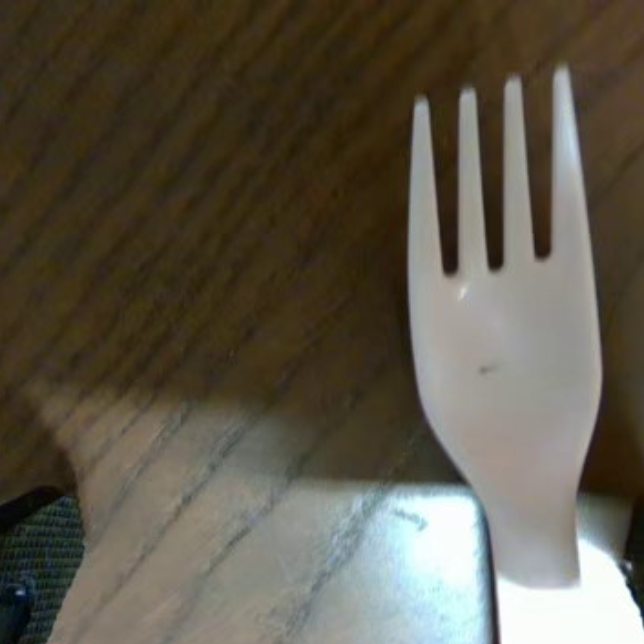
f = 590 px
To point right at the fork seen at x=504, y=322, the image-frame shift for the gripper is up.
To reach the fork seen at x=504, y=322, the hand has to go right.
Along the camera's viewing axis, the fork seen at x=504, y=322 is 7.8 cm out.
